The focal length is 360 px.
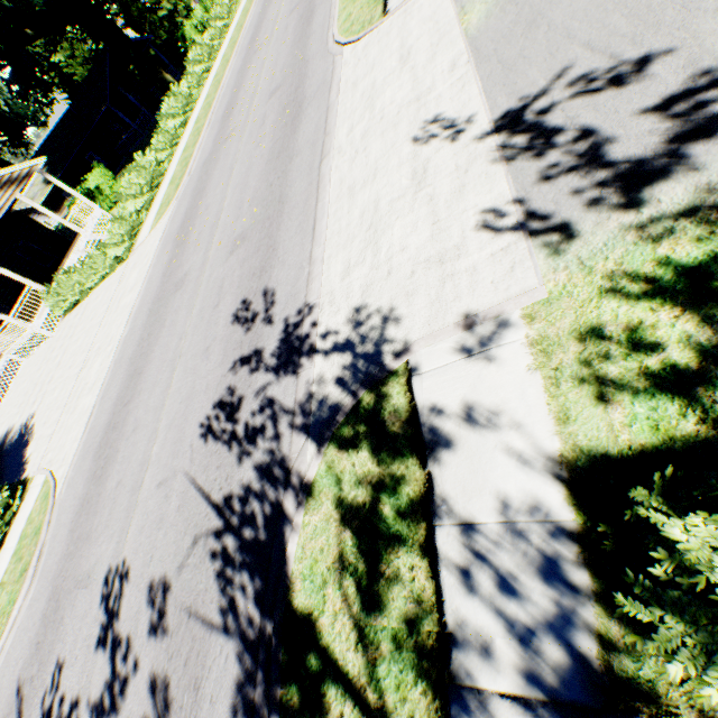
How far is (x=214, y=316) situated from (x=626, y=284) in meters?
7.92

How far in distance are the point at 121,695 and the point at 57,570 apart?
450 cm

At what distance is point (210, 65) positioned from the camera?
25.9 meters

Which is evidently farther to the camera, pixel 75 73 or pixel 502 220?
pixel 75 73

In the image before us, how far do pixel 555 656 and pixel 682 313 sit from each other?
9.46ft

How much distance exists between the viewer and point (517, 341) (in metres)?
3.71

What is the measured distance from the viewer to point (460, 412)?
12.4 ft

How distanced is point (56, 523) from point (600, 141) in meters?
13.6

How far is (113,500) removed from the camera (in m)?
7.88

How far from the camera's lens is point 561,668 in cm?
253

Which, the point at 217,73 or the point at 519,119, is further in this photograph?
the point at 217,73

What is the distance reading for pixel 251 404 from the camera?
6215 mm

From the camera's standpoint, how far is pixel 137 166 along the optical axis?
19156mm

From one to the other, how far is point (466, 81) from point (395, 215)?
114 inches

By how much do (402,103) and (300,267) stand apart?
3.92 meters

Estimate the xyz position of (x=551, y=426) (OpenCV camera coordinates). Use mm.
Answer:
(1711, 604, 3193)

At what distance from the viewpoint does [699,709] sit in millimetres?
2109

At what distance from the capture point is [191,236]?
12430 mm

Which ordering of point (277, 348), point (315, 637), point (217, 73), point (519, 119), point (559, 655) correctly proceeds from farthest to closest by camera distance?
point (217, 73) > point (277, 348) > point (519, 119) > point (315, 637) > point (559, 655)

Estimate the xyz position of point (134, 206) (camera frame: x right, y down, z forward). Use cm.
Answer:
(-1122, -758, 1791)

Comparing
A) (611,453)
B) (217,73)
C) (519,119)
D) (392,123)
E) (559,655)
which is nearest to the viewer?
(559,655)

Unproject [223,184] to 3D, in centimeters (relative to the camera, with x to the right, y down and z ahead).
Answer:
(-475, -613, 1262)

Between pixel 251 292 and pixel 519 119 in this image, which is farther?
pixel 251 292
